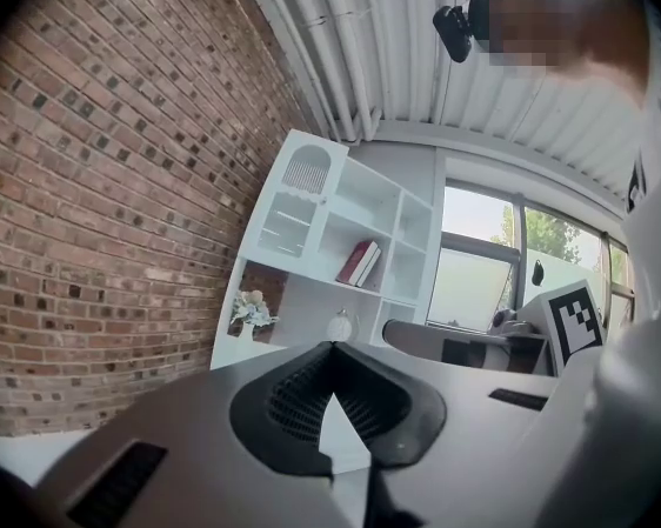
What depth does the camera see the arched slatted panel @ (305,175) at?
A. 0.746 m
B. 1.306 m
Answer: A
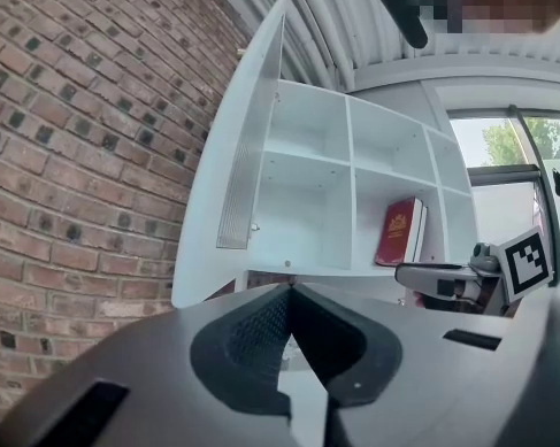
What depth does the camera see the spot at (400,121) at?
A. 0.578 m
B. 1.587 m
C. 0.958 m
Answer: A
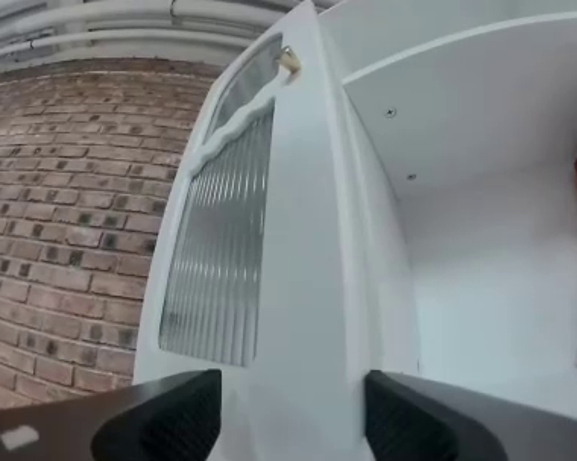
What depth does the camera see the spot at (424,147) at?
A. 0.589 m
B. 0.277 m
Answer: B
